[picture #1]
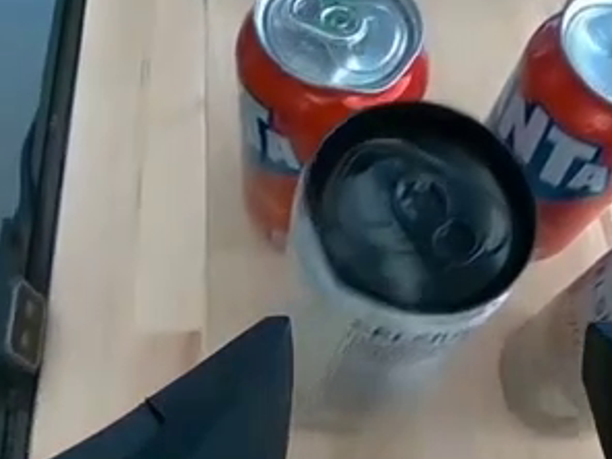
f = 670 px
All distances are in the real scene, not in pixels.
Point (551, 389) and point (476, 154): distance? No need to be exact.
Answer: 134 mm.
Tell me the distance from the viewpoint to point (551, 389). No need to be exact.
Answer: 249 mm.
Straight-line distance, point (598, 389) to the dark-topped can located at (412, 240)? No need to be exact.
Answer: 58 mm.
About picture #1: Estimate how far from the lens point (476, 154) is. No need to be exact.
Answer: 156 mm.
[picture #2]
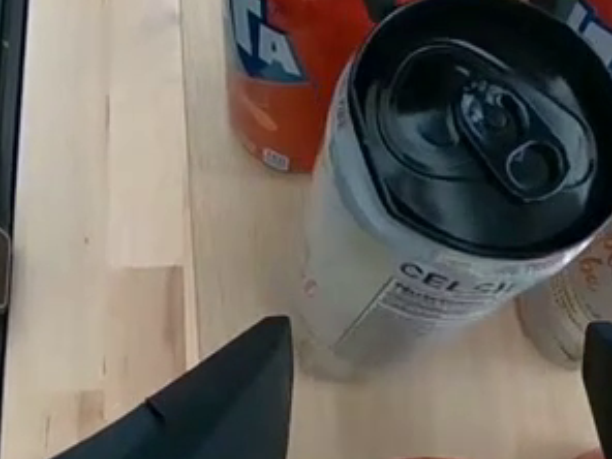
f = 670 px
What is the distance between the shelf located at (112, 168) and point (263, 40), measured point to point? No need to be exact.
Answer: 256 mm.
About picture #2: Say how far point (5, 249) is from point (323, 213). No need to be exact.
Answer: 299 mm.
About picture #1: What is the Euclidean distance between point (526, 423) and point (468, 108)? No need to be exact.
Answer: 167 mm.
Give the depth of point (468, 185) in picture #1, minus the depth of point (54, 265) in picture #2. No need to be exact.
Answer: -255 mm.
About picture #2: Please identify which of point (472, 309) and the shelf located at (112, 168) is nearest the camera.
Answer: Point (472, 309).
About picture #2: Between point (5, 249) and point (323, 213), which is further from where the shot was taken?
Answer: Point (5, 249).
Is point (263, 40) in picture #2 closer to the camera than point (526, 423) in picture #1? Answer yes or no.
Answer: Yes.
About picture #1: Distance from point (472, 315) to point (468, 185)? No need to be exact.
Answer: 31 mm.
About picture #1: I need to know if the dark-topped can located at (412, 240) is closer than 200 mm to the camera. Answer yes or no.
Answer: Yes.
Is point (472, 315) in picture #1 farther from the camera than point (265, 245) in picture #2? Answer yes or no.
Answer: No.
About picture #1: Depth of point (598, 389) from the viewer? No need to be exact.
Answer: 95 mm.
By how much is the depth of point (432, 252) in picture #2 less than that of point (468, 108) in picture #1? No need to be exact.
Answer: 243 mm.
